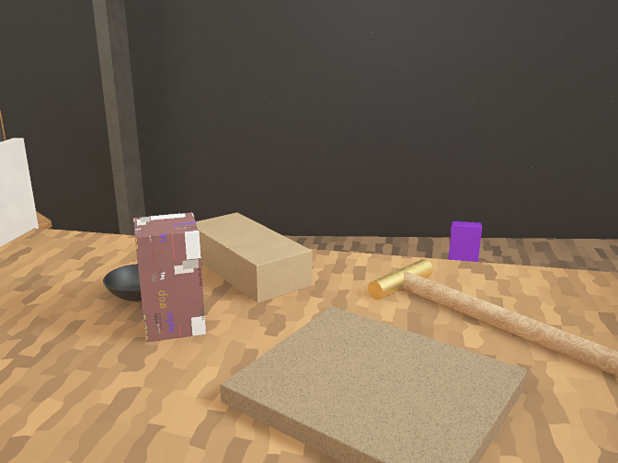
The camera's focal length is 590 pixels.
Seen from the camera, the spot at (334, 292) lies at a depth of 82 centimeters.
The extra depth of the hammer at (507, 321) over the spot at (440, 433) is 19 centimeters.
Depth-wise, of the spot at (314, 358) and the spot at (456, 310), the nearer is the spot at (314, 358).
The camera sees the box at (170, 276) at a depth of 67 centimeters.
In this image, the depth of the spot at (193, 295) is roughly 69 centimeters.
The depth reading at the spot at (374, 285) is 80 centimeters.
